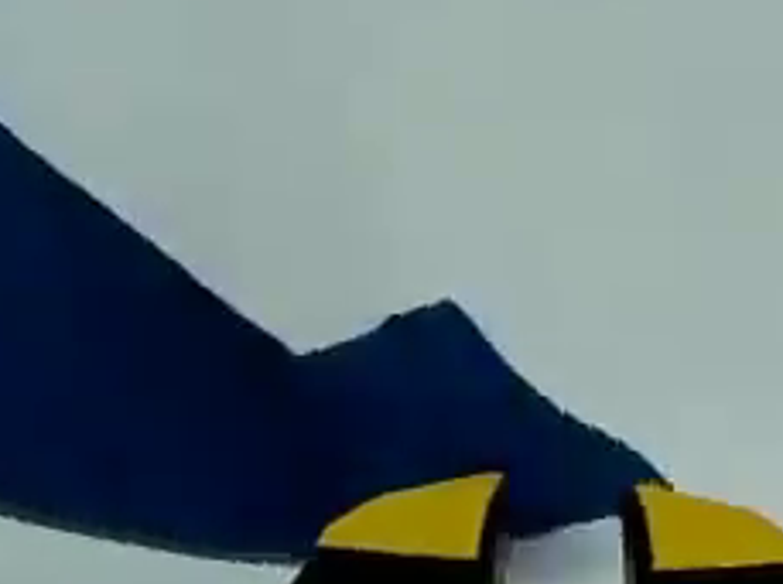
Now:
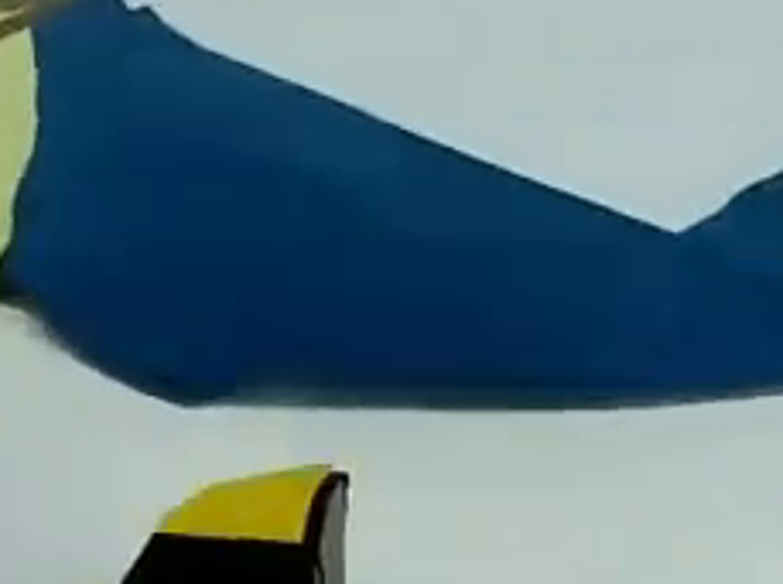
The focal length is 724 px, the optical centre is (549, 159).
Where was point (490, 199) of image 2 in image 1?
[113, 264]
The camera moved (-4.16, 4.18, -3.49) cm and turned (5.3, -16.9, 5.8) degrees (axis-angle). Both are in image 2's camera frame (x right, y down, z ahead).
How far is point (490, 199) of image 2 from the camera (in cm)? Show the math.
In image 1: (113, 264)
Lens distortion: too large to triangulate
Estimated depth: about 22.7 cm
